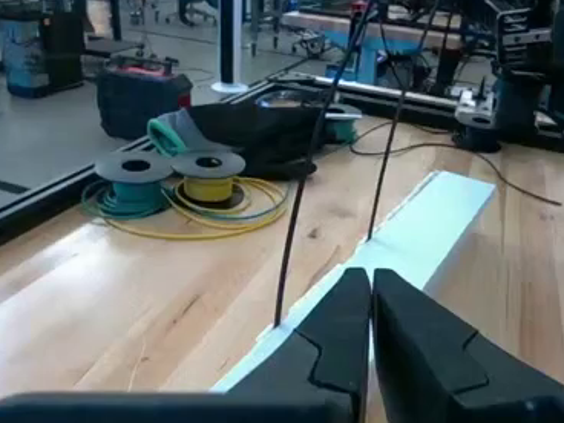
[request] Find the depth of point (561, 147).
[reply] That's 62.1 centimeters.
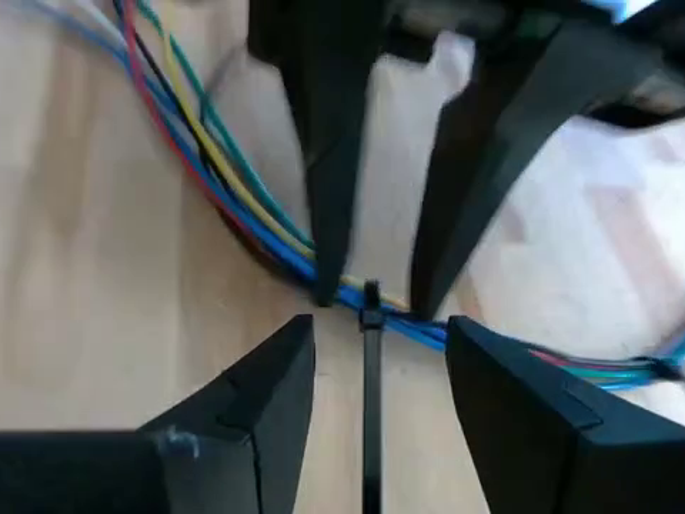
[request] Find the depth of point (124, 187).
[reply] That's 14.4 centimeters.
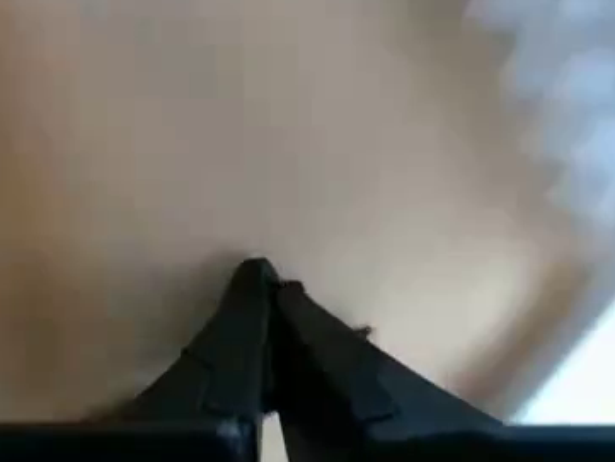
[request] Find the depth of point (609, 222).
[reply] That's 13.3 centimeters.
